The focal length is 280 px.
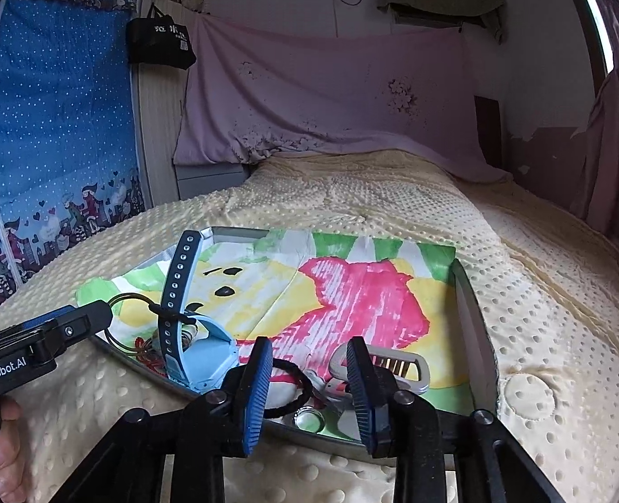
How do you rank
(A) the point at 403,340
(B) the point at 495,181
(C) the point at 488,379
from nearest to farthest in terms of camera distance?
(C) the point at 488,379 → (A) the point at 403,340 → (B) the point at 495,181

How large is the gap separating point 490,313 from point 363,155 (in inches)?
41.18

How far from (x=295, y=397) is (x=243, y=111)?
1.509m

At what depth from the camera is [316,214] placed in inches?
21.40

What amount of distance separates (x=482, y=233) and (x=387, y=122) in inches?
45.95

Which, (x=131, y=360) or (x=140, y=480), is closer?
(x=140, y=480)

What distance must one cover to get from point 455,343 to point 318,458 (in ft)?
0.493

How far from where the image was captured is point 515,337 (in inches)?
7.68

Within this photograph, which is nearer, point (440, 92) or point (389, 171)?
point (389, 171)

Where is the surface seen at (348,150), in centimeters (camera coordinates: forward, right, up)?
(120.4, 17.9, 46.4)

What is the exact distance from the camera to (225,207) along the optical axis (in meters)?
0.593

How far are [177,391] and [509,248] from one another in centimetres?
66.0

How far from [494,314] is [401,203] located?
417mm

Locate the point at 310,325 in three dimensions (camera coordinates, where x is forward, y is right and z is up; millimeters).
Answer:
(236, 1, -64)

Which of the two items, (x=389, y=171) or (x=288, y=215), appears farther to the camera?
(x=389, y=171)

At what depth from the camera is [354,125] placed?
1344 mm

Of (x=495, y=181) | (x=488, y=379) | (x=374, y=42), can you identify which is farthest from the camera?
(x=374, y=42)

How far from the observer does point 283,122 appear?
1.317 m

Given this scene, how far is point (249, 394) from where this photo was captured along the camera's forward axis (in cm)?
7.5

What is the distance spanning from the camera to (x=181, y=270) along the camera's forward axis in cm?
14.5

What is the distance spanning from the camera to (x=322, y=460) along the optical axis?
0.116m

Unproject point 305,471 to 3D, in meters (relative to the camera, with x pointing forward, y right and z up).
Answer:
(0.110, -0.002, -0.114)

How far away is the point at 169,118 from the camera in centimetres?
126.1
